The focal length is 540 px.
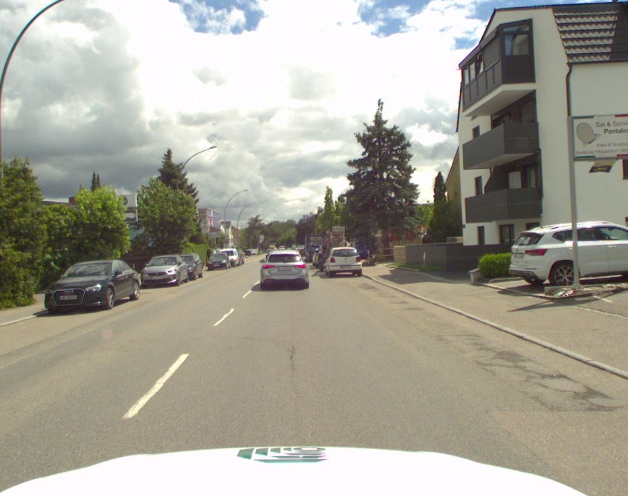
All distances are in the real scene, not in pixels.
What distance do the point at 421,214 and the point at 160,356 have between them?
38.0 meters

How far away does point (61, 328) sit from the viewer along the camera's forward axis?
1148 cm

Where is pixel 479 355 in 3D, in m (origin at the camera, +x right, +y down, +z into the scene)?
(2.23, 1.45, 7.66)

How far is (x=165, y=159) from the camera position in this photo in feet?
182

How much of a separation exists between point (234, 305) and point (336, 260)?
1250 cm

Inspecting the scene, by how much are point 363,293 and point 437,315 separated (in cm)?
583

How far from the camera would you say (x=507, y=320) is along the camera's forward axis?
10693 mm

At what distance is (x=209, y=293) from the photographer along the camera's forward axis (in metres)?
19.3

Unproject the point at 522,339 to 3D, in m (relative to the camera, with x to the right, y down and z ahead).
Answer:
(3.26, 1.43, 8.90)

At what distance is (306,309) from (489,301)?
4481 mm

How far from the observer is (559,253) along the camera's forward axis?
1421 centimetres

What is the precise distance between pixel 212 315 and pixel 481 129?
75.0 feet

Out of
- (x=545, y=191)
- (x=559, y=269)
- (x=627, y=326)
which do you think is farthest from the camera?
(x=545, y=191)

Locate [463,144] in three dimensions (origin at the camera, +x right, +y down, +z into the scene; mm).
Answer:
(8914, -6258, 33613)

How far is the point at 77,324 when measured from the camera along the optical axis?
11.9 m

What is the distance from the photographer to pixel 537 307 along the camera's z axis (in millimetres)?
11937

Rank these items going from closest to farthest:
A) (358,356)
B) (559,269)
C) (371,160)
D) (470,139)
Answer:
(358,356) < (559,269) < (470,139) < (371,160)

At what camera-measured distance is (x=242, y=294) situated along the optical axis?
18.4 meters

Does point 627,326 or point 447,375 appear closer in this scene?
point 447,375

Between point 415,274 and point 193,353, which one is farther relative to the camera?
point 415,274

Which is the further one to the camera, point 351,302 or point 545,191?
point 545,191

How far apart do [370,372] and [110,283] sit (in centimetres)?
1070

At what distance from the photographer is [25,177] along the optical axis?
17285 mm
